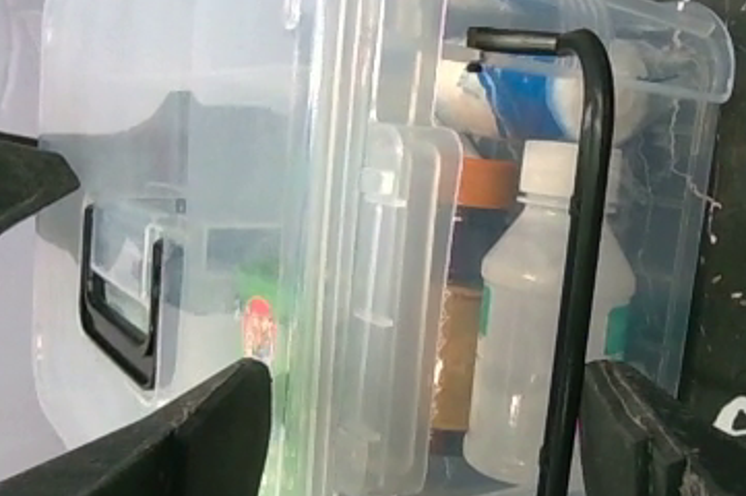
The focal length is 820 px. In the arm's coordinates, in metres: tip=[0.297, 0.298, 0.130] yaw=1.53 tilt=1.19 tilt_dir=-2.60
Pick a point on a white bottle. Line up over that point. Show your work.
White bottle: at (523, 265)
Where the gripper would land: (424, 374)
Offset right in the image ≈ -0.003 m
Offset up in the image ≈ 0.020 m
Image right, in the arm's axes = (cos(yaw), sin(yaw)) = (cos(1.53), sin(1.53)) = (0.041, 0.999)
Image up, in the arm's axes = (-sin(yaw), cos(yaw)) = (-0.999, 0.041)
Move = offset right × image right + offset up × image up = -0.003 × (0.041, 0.999) + 0.020 × (-0.999, 0.041) = (-0.020, -0.002) m
Goal = tip + move = (0.297, 0.298) + (-0.020, -0.002) = (0.277, 0.296) m
Distance to move = √((-0.020)² + (-0.002)²) = 0.02010 m
Lined up before moving (within 0.02 m)? 0.02010 ≥ 0.02, so no
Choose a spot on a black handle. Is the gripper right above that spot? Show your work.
Black handle: at (602, 110)
Where the gripper would land: (424, 374)
Offset right in the image ≈ 0.024 m
Offset up in the image ≈ 0.047 m
Image right, in the arm's axes = (cos(yaw), sin(yaw)) = (cos(1.53), sin(1.53)) = (0.041, 0.999)
Image up, in the arm's axes = (-sin(yaw), cos(yaw)) = (-0.999, 0.041)
Move = offset right × image right + offset up × image up = 0.024 × (0.041, 0.999) + 0.047 × (-0.999, 0.041) = (-0.046, 0.026) m
Goal = tip + move = (0.297, 0.298) + (-0.046, 0.026) = (0.251, 0.324) m
Distance to move = √((-0.046)² + 0.026²) = 0.053 m
Lined up (within 0.02 m)? 0.053 ≥ 0.02, so no
